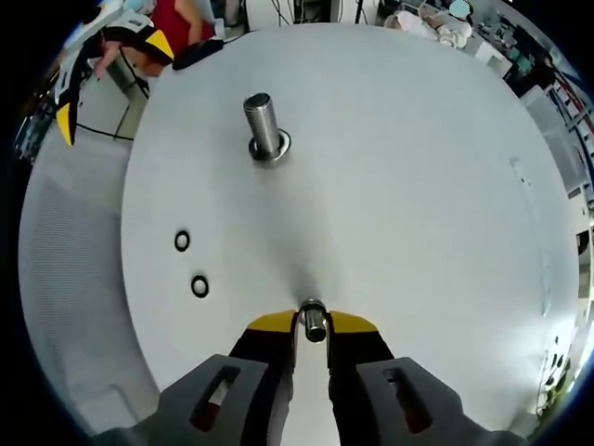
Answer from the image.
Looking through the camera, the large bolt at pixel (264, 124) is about 0.120 m away.
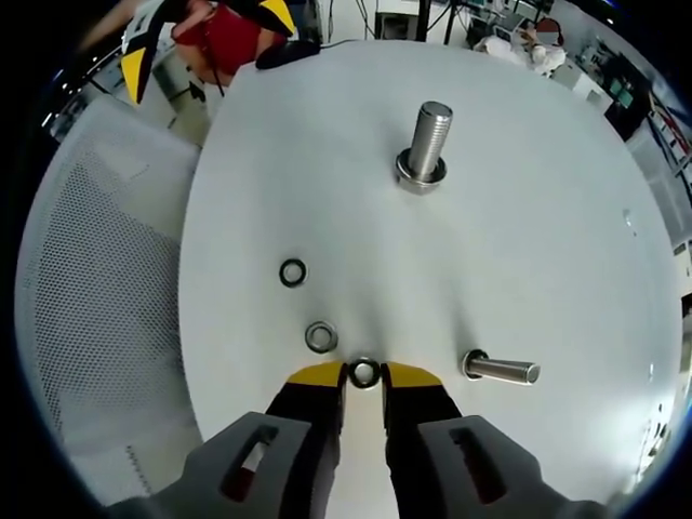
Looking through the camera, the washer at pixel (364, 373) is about 0.121 m away.
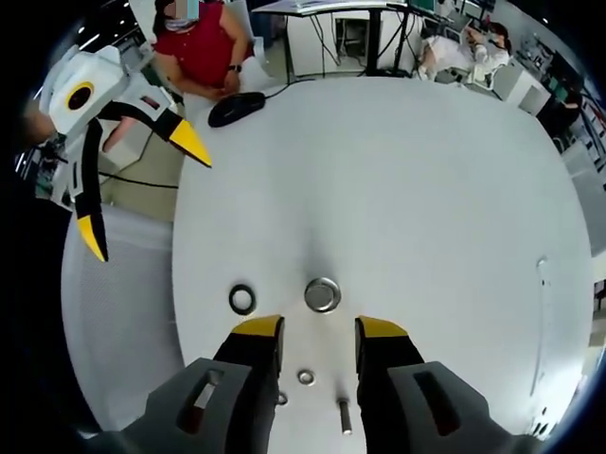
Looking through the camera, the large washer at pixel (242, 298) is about 0.212 m away.
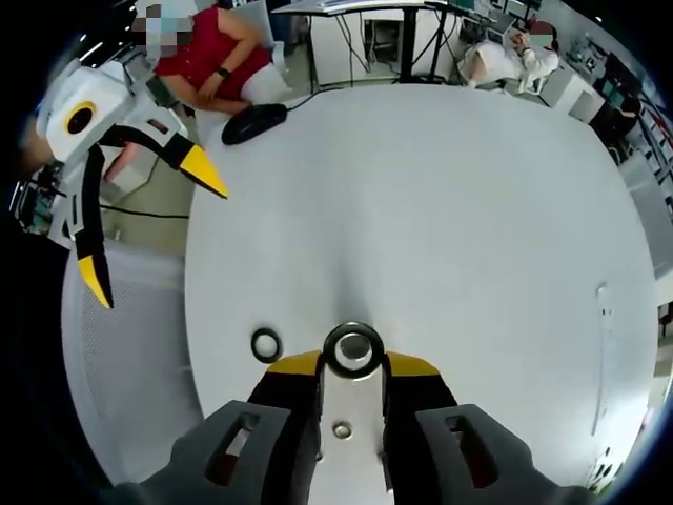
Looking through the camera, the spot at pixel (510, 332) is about 0.179 m away.
